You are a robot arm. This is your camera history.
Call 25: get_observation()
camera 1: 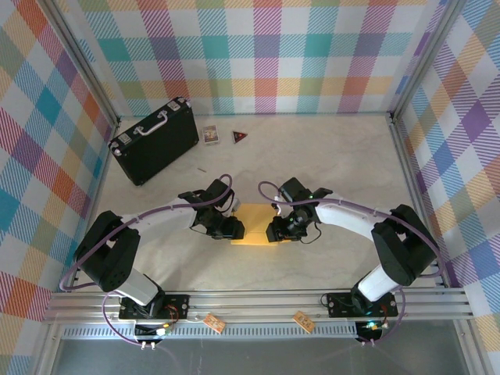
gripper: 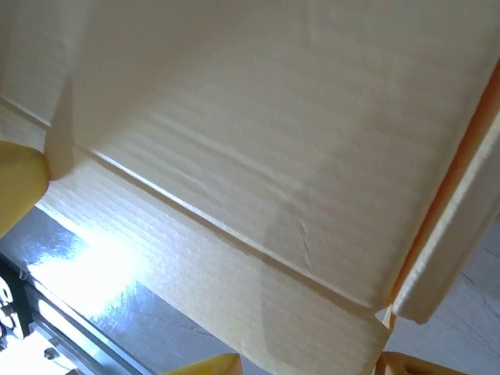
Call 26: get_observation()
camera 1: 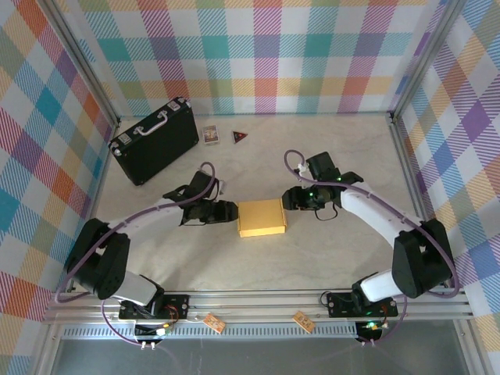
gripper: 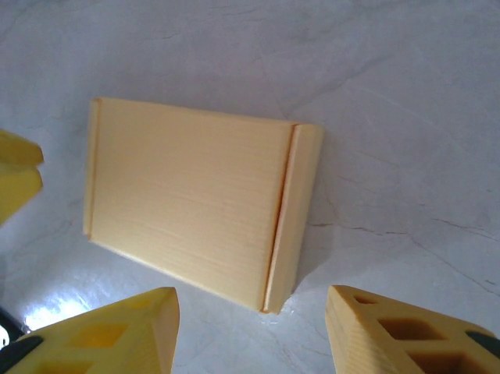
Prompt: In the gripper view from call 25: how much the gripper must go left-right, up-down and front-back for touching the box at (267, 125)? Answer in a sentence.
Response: Relative to the jaws and in their own frame, the box at (267, 125) is 1 cm to the left, 6 cm up and 1 cm forward.

